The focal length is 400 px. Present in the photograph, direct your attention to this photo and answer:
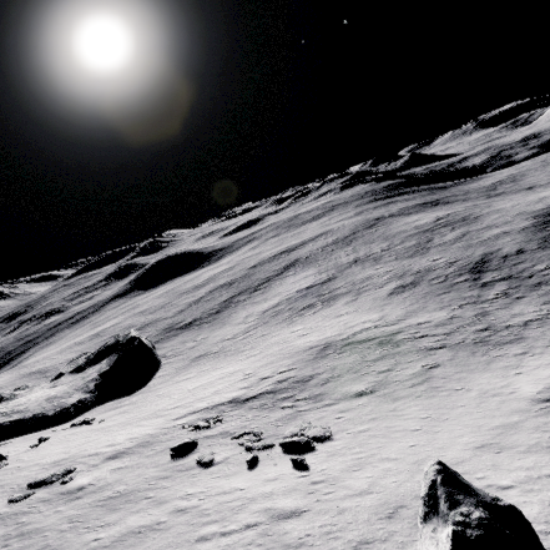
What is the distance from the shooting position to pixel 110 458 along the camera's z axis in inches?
805

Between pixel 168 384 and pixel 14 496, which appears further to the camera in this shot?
pixel 168 384

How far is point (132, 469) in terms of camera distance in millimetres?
18368

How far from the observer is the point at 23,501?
17271 millimetres

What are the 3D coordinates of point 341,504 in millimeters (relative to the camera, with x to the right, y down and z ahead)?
(1836, 6440, 12234)

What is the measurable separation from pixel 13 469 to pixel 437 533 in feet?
75.4

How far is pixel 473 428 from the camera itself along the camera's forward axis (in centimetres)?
1563

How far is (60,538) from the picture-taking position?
1370cm

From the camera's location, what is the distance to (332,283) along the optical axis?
183ft

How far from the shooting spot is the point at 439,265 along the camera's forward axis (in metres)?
45.6

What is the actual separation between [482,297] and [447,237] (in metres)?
23.6

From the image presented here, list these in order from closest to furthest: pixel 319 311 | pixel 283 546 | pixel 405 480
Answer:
pixel 283 546, pixel 405 480, pixel 319 311

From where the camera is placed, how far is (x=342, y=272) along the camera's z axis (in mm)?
59444

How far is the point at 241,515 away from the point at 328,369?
1445 centimetres

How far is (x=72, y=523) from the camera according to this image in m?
14.5

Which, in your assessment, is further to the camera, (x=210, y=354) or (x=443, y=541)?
(x=210, y=354)

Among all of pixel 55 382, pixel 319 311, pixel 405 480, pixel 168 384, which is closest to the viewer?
pixel 405 480

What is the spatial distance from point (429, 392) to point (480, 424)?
4200mm

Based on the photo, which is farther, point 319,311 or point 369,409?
point 319,311

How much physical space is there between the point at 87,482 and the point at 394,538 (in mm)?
13585

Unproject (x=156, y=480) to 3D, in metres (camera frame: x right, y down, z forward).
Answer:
(-4.73, 8.04, 16.57)

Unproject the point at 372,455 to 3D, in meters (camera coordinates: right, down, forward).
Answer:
(3.37, 6.26, 15.00)

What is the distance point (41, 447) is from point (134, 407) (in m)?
7.40
